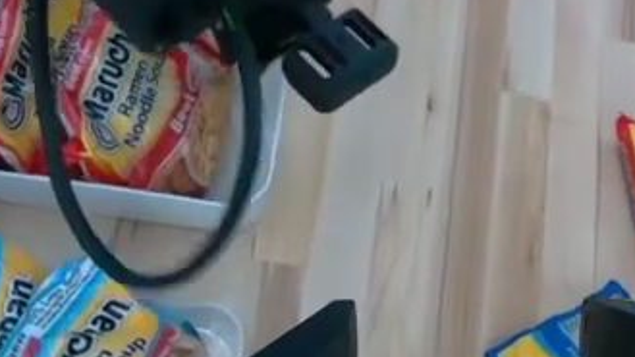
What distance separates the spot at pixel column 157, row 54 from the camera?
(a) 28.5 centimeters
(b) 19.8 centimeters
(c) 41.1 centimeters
c
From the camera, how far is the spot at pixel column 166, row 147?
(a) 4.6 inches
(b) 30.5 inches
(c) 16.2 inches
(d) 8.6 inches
c
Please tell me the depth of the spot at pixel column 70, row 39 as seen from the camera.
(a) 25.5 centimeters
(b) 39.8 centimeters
b
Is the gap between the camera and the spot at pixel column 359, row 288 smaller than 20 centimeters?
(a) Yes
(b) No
b
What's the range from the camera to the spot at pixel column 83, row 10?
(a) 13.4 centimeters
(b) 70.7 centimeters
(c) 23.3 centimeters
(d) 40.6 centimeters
d
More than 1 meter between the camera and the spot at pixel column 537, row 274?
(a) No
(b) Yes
a
